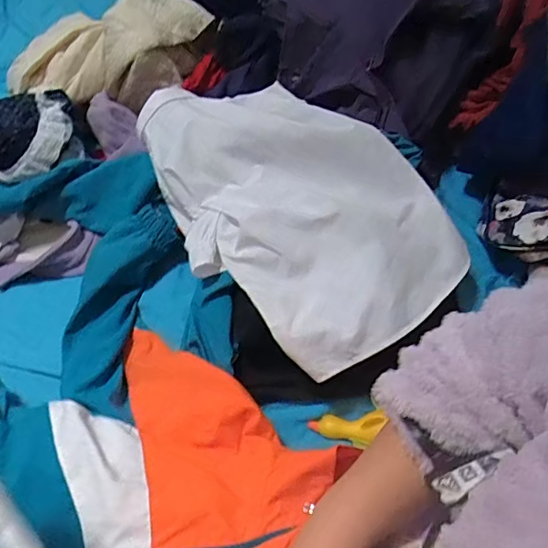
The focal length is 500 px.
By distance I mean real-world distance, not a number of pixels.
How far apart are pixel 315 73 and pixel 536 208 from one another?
37.4 cm

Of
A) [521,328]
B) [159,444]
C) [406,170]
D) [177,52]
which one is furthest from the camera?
[177,52]

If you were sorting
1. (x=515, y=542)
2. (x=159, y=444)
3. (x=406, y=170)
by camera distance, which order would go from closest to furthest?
(x=515, y=542), (x=159, y=444), (x=406, y=170)

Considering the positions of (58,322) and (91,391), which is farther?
(58,322)

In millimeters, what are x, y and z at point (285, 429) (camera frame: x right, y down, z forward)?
(15, 202, 648)

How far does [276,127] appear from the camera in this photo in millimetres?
697

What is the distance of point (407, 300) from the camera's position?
25.30 inches

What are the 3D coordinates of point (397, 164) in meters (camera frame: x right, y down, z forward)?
(0.171, -0.152, 0.693)

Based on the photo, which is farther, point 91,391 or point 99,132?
point 99,132

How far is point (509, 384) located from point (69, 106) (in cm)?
79.4

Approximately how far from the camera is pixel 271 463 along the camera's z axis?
0.56 meters

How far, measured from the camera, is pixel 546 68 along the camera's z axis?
805 mm

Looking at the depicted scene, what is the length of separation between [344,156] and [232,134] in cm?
15.9

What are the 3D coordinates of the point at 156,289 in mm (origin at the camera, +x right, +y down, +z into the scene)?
(-183, 24, 779)

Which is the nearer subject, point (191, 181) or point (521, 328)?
point (521, 328)

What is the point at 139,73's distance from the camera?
0.82m

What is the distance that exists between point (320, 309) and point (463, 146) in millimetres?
376

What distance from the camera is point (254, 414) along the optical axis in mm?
596

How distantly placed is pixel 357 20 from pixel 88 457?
750 mm

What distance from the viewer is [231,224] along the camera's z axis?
653 mm

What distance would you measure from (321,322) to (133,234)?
33.2 centimetres

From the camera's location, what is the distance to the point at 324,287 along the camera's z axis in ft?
2.04

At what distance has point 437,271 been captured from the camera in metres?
0.67
